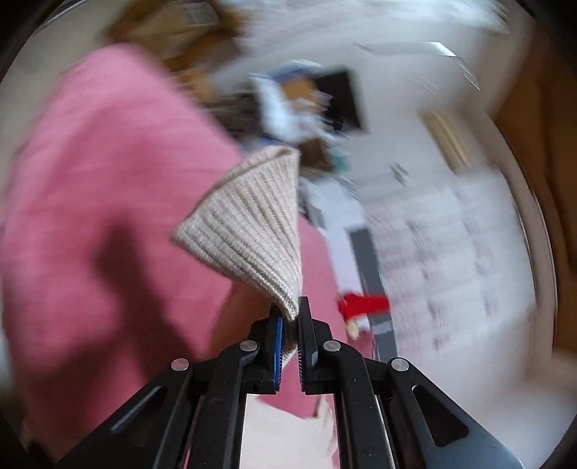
Query: Depth of the spot at (250, 209) from the viewer? Measure in cm. Leave out the unit.
Result: 10
Query: Between the spot at (435, 285) and the spot at (402, 171), what's the distance? Measure in cm. Leave out the unit.
Result: 119
Query: Is it the case that the spot at (260, 269) lies farther from the camera than the spot at (366, 233)? Yes or no?
Result: No.
Query: Quick one: the spot at (435, 285) nearer the lens than the spot at (98, 264)? Yes or no?
Result: No.
Query: Looking at this photo, what's the depth of the spot at (402, 171)? Measure in cm. Leave out the unit.
Result: 198
Query: Camera distance of the spot at (367, 288)? Measure in cm. Leave out the unit.
Result: 178
